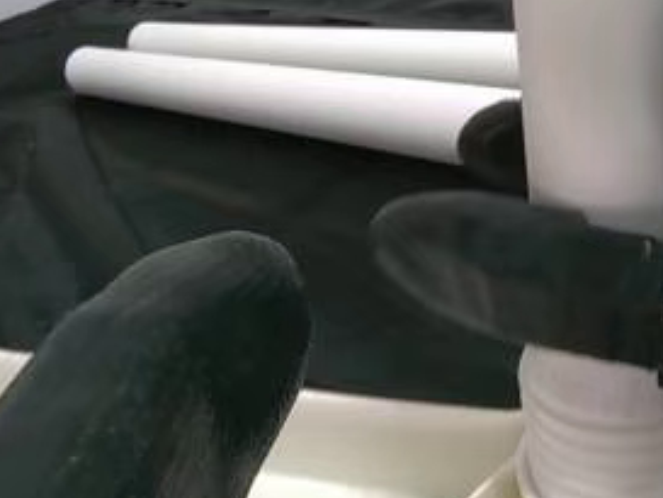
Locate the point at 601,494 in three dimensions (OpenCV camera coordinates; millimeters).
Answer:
(62, 57, 218)

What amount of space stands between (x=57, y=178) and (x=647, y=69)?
1.101ft

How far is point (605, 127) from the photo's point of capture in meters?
0.189

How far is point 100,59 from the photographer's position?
0.515 metres

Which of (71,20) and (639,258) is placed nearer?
(639,258)

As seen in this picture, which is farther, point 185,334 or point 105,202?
point 105,202

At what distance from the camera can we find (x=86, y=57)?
52.4 cm

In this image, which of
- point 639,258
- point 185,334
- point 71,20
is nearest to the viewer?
point 185,334

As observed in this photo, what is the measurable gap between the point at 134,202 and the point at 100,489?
381 mm

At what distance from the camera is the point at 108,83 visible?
51.0 cm

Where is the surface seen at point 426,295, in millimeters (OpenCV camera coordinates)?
(21, 11, 213)

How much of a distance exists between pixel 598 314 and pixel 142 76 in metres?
0.347

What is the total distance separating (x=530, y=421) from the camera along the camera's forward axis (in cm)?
23.2

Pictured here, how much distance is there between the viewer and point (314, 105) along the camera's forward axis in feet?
1.409

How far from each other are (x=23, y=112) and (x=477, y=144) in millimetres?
348

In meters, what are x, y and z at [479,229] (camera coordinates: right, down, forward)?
(0.031, -0.003, 0.200)

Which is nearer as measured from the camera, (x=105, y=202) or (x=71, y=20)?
(x=105, y=202)

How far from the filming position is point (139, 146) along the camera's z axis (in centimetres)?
48.5

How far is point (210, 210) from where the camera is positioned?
422 mm

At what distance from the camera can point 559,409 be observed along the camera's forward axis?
0.714 feet

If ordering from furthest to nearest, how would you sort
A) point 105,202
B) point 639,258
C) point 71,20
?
point 71,20
point 105,202
point 639,258

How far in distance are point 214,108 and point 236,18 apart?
0.510 ft

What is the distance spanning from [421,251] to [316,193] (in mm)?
211
